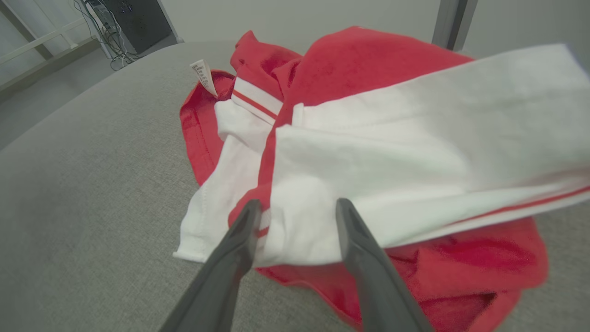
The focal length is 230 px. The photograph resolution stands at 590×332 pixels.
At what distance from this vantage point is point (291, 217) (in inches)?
3.98

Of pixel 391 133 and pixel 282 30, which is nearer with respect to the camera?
pixel 391 133

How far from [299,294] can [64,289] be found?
0.170 meters

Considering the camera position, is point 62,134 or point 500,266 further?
point 62,134

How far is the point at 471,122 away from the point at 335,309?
0.100 metres

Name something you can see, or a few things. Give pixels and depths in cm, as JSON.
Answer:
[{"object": "white sleeve", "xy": [392, 152], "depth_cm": 9.7}]

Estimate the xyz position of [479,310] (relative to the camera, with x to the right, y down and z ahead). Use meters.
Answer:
(0.076, 0.052, 0.090)

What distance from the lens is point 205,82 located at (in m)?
0.213

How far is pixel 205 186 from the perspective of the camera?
0.148 m

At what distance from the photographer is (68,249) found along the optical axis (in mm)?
171

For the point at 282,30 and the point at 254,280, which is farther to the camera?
the point at 282,30

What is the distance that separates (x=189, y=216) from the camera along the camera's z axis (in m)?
0.146

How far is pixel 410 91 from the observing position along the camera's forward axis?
0.108 m

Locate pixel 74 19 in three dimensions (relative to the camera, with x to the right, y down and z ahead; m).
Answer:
(-2.184, -1.645, 2.126)

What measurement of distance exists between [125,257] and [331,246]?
144 millimetres

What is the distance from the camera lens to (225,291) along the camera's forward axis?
0.221 ft

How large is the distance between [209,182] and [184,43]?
47.8cm

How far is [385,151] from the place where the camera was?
0.098 meters
